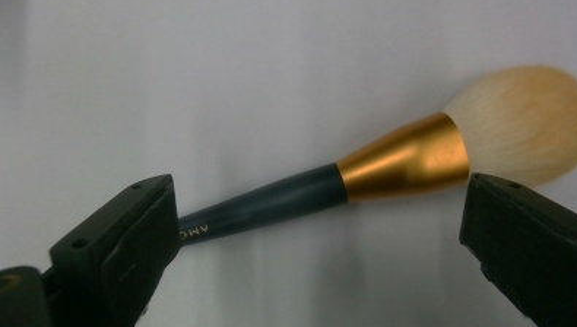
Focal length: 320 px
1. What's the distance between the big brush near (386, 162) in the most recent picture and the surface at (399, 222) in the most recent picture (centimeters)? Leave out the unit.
3.3
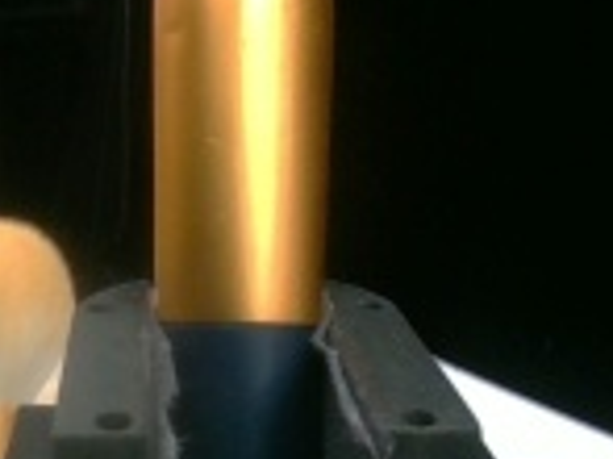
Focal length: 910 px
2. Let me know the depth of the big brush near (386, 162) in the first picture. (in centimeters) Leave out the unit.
12.1
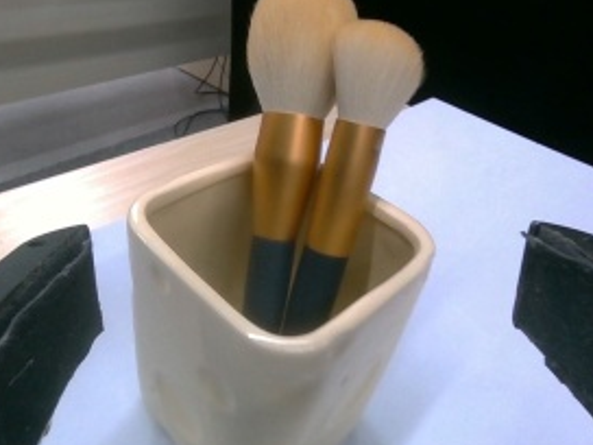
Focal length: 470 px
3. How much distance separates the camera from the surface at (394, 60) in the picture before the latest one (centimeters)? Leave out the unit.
118.0
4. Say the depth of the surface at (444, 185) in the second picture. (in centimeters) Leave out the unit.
117.7
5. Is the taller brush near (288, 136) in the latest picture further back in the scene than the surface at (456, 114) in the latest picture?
No.
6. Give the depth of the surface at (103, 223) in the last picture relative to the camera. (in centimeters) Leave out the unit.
32.7
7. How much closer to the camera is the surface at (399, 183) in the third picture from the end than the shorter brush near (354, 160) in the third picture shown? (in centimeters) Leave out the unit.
4.0
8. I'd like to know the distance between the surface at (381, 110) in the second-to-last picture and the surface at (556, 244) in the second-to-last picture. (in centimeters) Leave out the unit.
26.7
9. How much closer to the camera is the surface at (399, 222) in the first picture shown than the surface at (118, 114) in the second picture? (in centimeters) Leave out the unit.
121.4
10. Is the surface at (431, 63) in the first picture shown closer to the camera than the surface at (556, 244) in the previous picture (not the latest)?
Yes.
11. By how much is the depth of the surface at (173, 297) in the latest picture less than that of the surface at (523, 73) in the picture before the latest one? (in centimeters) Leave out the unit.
98.4
